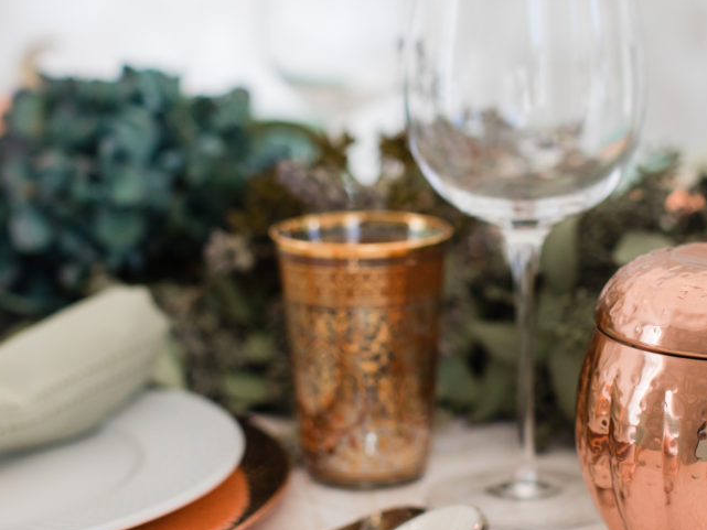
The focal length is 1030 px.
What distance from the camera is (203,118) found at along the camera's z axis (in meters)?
0.78

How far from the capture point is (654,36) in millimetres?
1539

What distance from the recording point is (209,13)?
2.11 metres

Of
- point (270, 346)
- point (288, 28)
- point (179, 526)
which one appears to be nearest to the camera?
point (179, 526)

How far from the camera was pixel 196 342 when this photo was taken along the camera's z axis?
0.70 metres

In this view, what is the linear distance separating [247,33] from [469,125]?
5.48 ft

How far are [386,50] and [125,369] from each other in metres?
0.42

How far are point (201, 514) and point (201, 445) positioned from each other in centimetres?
6

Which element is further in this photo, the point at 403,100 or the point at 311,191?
the point at 311,191

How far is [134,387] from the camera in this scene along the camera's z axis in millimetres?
619

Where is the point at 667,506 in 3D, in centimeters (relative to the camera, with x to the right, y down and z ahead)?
(12, 9, 39)

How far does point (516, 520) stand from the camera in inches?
20.0

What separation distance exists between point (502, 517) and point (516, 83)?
219 mm

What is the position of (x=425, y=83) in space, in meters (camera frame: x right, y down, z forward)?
(0.04, -0.09, 0.52)

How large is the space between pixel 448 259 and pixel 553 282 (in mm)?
69

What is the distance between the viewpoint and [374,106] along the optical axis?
0.98 metres

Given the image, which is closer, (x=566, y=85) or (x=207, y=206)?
(x=566, y=85)

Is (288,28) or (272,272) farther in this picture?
(288,28)

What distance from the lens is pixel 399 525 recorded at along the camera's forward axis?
0.48m

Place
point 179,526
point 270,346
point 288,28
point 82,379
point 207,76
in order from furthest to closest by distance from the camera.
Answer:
point 207,76
point 288,28
point 270,346
point 82,379
point 179,526

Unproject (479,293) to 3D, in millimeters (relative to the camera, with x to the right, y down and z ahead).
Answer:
(84, 19, 690)

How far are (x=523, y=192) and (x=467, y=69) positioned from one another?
0.07m

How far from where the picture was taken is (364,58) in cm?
92
